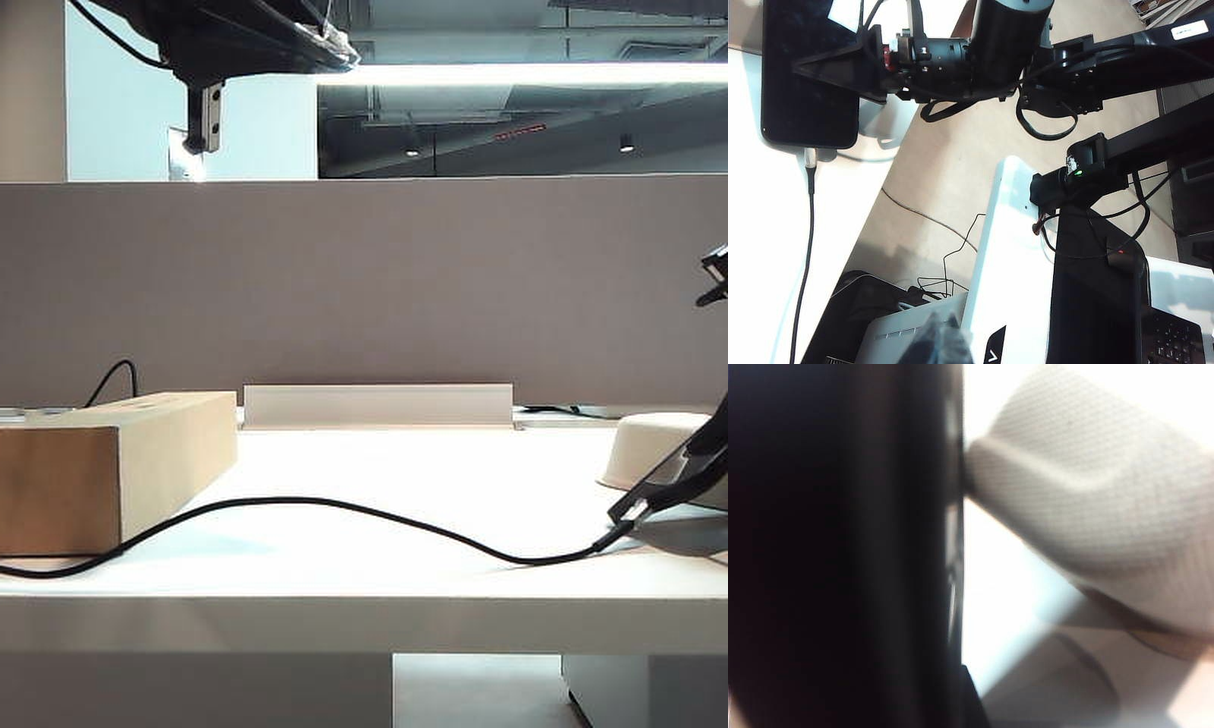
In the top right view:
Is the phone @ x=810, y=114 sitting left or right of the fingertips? Left
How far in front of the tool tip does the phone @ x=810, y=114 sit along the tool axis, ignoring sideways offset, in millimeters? 246mm
